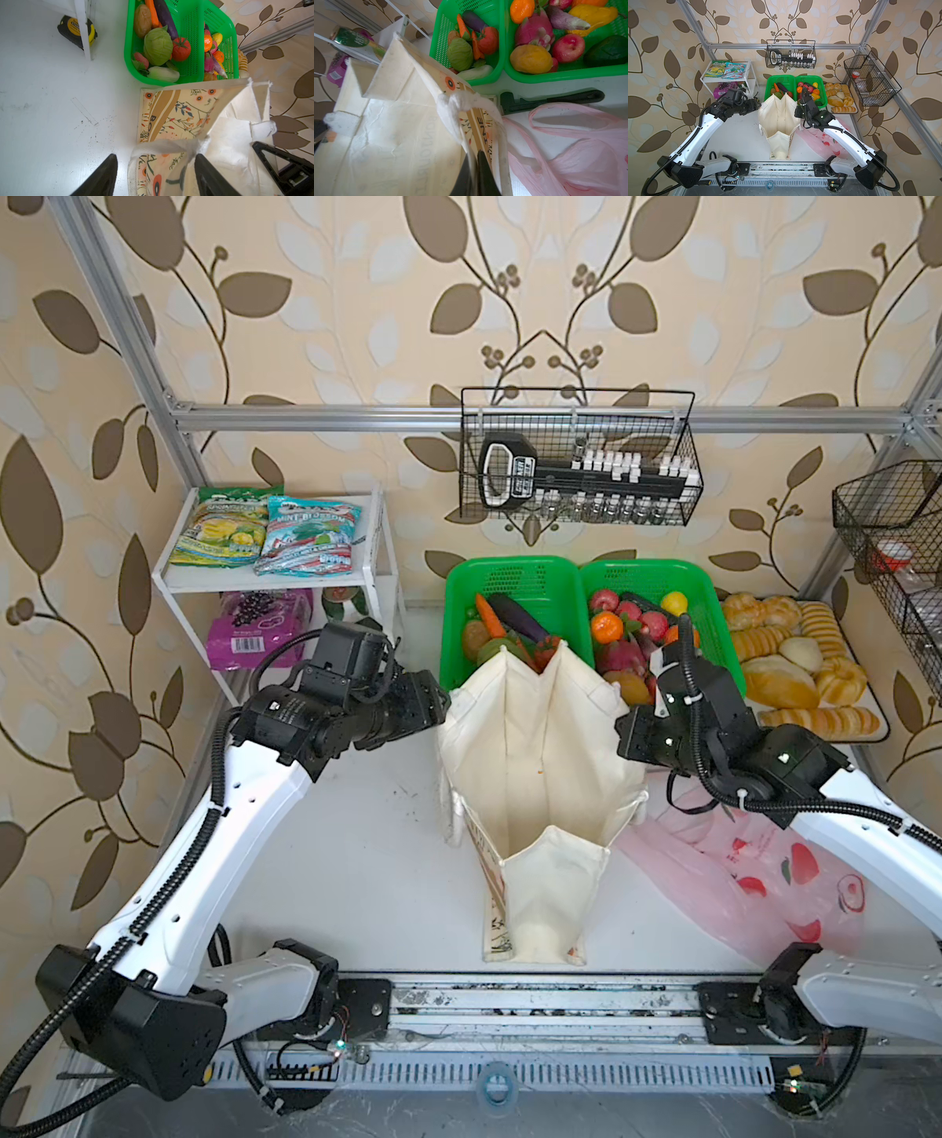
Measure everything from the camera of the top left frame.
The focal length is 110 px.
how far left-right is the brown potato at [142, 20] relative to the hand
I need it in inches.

left by 1.5 inches

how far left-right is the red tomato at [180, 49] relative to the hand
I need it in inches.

right by 3.4 inches

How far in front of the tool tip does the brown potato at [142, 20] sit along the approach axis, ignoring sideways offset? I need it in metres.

0.331 metres

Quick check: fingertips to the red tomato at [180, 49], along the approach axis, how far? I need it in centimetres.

34.0 centimetres

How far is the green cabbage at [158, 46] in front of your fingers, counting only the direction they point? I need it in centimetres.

27.0 centimetres

